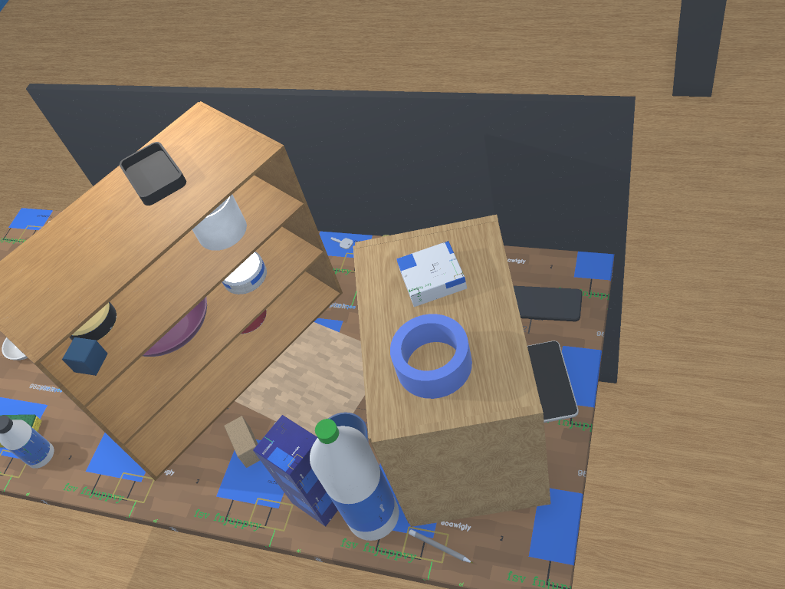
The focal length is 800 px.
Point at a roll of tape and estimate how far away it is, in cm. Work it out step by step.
Location: (422, 336)
Endpoints: (418, 316), (445, 396)
Apparent size = √((445 − 418)² + (396 − 316)²) = 84 px
Physical size ≈ 11.6 cm
Depth = focal length × physical size / apparent size = 800 × 11.6 / 84 = 110.5 cm
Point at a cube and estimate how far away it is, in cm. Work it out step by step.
Location: (84, 356)
Endpoints: (69, 347), (101, 365)
Apparent size = √((101 − 69)² + (365 − 347)²) = 37 px
Physical size ≈ 5.5 cm
Depth = focal length × physical size / apparent size = 800 × 5.5 / 37 = 118.9 cm
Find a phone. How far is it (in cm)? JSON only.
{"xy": [549, 303], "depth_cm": 150.8}
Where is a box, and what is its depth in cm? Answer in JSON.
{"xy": [295, 468], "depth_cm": 118.0}
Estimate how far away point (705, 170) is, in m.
2.804
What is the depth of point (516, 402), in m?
1.063
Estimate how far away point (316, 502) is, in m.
1.278
